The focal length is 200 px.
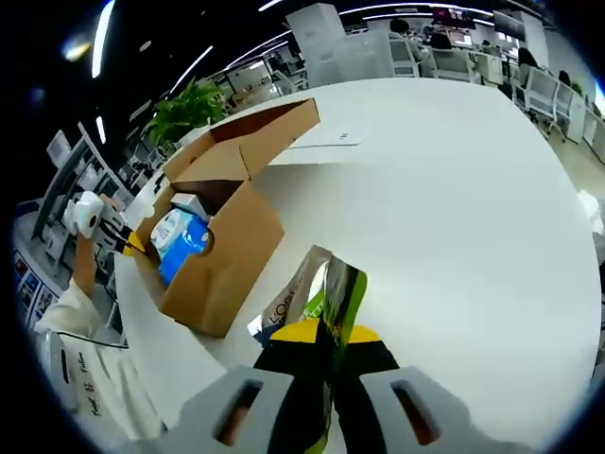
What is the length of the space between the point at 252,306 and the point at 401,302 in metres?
0.177

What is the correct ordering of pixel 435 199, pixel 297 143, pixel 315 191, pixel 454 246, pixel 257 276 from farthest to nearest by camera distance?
1. pixel 297 143
2. pixel 315 191
3. pixel 257 276
4. pixel 435 199
5. pixel 454 246

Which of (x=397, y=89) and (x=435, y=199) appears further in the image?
(x=397, y=89)

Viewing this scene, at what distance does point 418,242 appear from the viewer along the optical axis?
0.203 metres

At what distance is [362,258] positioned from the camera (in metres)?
0.219

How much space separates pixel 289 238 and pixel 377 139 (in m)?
0.257

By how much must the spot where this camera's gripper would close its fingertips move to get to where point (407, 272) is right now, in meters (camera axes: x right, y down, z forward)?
(0.082, -0.011, 0.060)

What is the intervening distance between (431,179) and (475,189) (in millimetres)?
69

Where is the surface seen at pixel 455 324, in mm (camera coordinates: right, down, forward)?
(128, 88, 137)

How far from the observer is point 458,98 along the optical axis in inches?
14.11

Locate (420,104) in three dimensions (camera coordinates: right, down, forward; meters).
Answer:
(0.268, -0.326, 0.392)

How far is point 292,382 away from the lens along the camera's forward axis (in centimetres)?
5.4

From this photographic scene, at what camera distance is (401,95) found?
18.33 inches

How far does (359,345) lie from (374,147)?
0.346 metres

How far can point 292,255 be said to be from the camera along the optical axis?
26.1 centimetres

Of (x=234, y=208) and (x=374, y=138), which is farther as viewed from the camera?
(x=374, y=138)

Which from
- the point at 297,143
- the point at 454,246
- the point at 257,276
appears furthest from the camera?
the point at 297,143

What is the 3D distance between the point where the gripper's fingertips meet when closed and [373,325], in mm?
71

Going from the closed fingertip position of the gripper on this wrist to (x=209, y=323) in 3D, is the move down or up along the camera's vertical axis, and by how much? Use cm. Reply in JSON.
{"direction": "down", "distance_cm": 5.6}

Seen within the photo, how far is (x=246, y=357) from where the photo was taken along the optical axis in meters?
0.193

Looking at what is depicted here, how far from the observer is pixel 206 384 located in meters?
0.180

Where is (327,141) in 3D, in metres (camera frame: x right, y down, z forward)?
(0.023, -0.199, 0.418)

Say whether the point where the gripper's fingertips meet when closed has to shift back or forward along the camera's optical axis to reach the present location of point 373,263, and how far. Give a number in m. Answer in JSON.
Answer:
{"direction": "forward", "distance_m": 0.083}

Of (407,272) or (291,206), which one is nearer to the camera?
(407,272)

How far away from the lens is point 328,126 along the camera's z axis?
473 mm

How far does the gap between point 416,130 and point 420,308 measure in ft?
1.090

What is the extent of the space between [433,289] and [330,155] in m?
0.306
